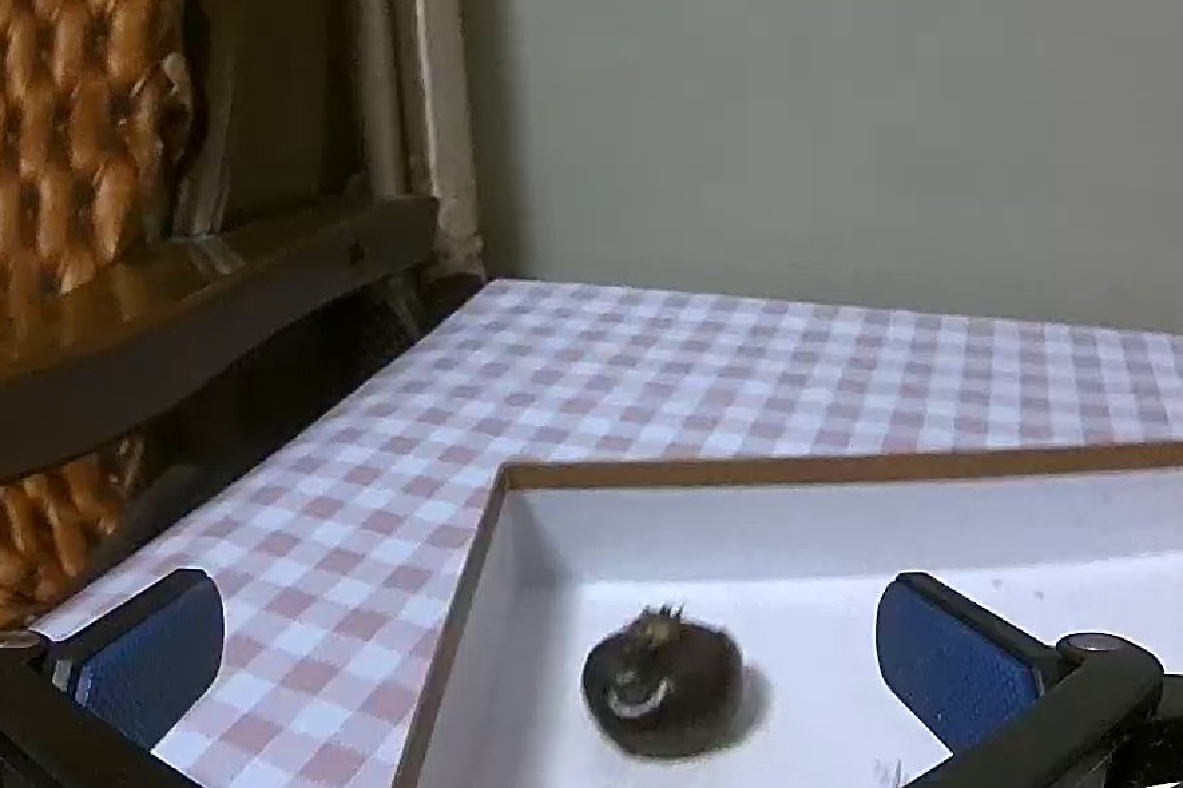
What's the distance to the dark fruit seen at (x=661, y=685) from the camera position? Give it in centimetres. Digits only. 24.6
What's the dark fruit seen at (x=661, y=685)'s width? Give it in centimetres. Digits only. 4.3
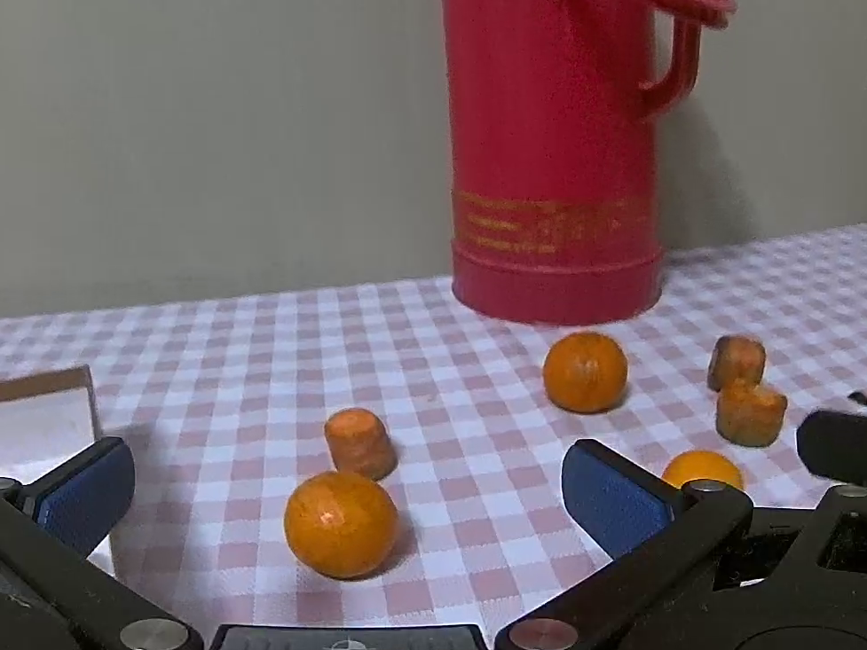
What's the distance to the orange seen at (x=342, y=522) from the camera position? Give it in centimetres. Digits only. 21.0
What's the orange seen at (x=342, y=522)'s width? Give it in centimetres. Digits only. 3.8
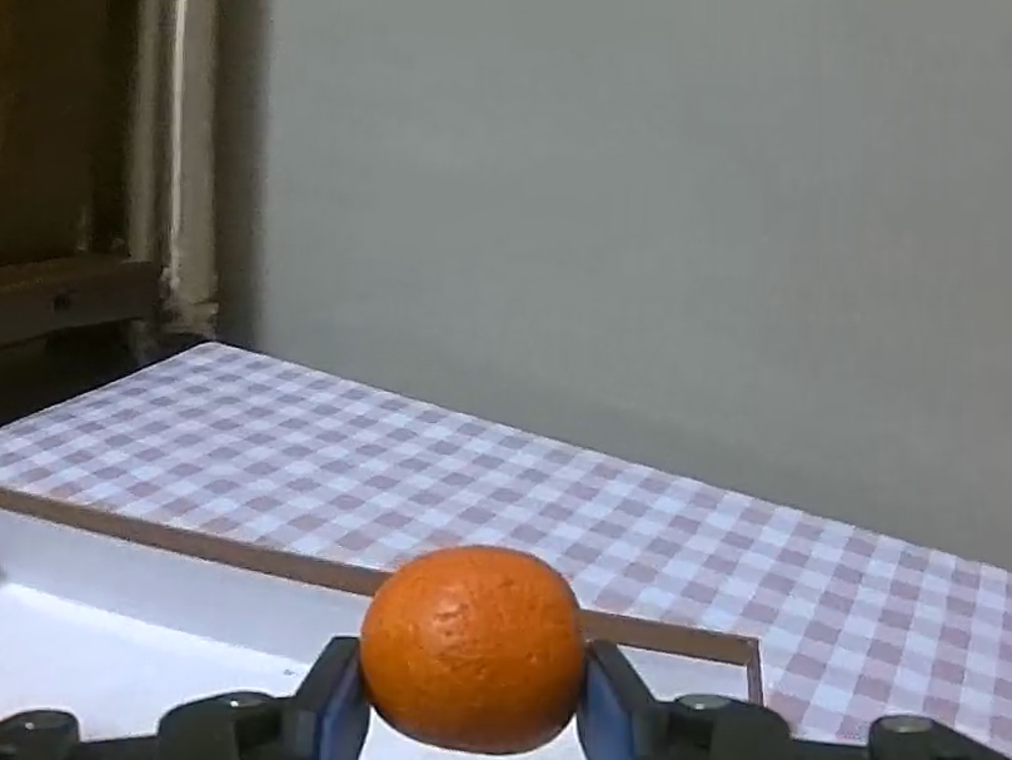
What's the distance to the orange seen at (x=472, y=650) from the camera position? Give it in centimetres. Digits only. 13.1
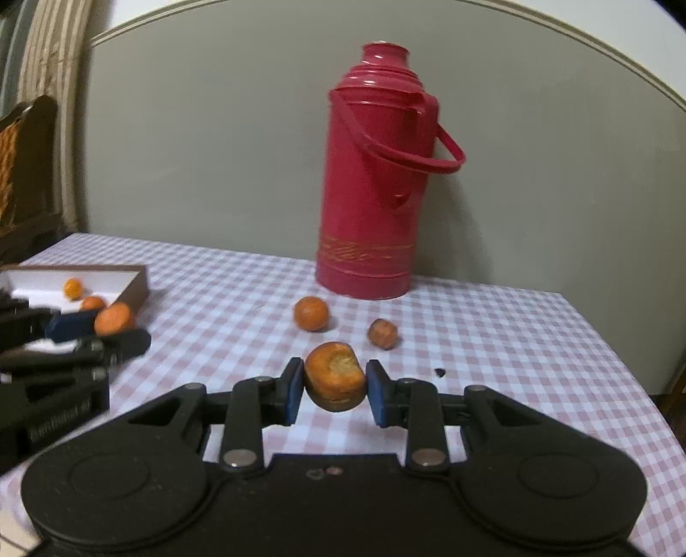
What's the distance to the tall red jug from the camera position? Give it in centimetres. Digits only. 36.0
